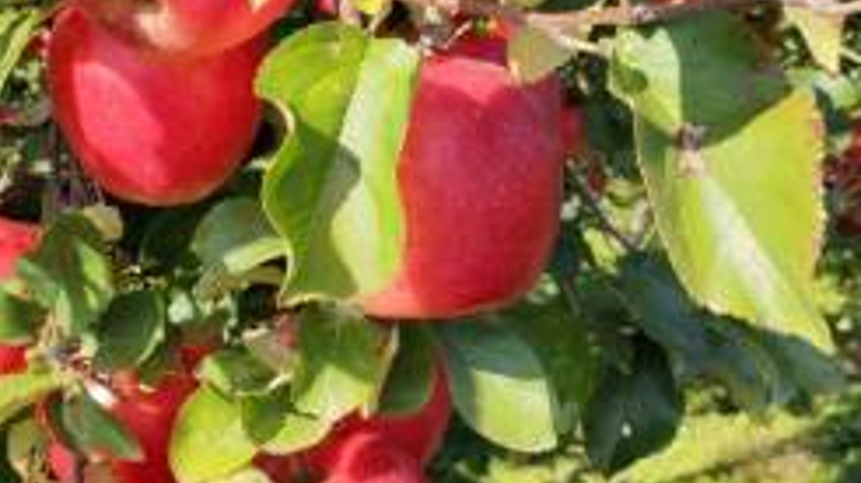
the green leaf located at (729, 169) est. width (centimetres): 5.0
camera range to the green leaf located at (729, 169) (centimetres): 72.1
the green leaf located at (729, 169) end-to-end length (centimetres): 9.4
